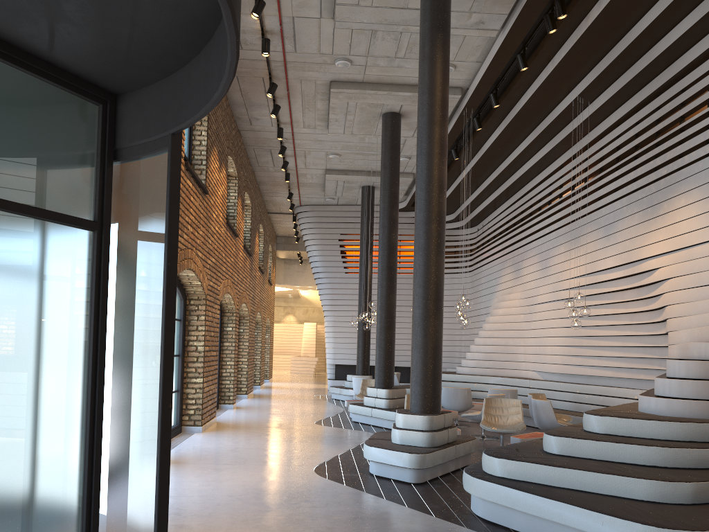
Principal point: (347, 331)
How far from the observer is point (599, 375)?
11.0 metres

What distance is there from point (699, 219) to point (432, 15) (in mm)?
4129

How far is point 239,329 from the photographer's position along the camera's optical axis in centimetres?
1667

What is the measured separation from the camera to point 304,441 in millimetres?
9375

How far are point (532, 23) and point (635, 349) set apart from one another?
534cm

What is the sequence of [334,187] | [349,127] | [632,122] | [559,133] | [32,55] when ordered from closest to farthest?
[32,55] < [632,122] < [559,133] < [349,127] < [334,187]

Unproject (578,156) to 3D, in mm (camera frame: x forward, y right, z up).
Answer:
(11606, 4393, 3342)

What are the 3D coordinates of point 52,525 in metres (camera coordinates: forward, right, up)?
(2.89, -1.40, -0.92)

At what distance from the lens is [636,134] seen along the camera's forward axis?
30.7 feet

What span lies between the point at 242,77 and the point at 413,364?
21.2 feet

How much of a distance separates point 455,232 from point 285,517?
1590cm

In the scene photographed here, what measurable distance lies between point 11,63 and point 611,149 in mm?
9653

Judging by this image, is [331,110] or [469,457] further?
[331,110]

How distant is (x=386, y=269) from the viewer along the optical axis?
38.2 feet

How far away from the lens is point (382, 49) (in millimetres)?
9559

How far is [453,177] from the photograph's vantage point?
15.8 meters

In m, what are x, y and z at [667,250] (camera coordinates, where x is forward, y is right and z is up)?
(8.27, 4.33, 1.11)

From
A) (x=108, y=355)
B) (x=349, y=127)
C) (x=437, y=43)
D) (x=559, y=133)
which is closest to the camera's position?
(x=108, y=355)

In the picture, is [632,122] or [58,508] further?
[632,122]

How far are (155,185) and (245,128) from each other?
10919mm

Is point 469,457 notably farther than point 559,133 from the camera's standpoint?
No

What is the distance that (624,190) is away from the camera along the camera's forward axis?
9.48 m

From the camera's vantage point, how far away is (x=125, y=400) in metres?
3.09
